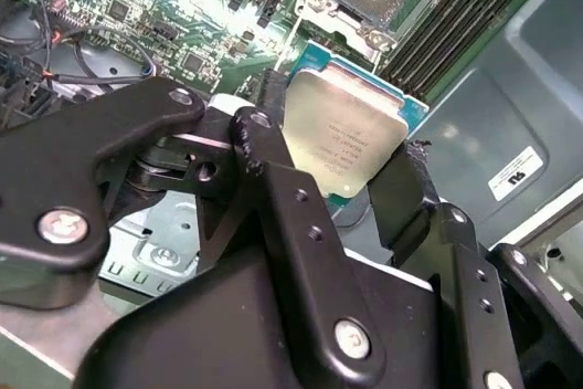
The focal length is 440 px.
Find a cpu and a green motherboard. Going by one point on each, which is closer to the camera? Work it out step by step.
Cpu: pixel (343, 140), depth ≈ 14.7 cm
Green motherboard: pixel (165, 12), depth ≈ 29.0 cm
Comparison: 14.7 < 29.0
Answer: cpu
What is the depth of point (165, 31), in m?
0.297
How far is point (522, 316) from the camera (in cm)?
10.2
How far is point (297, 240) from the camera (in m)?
0.074
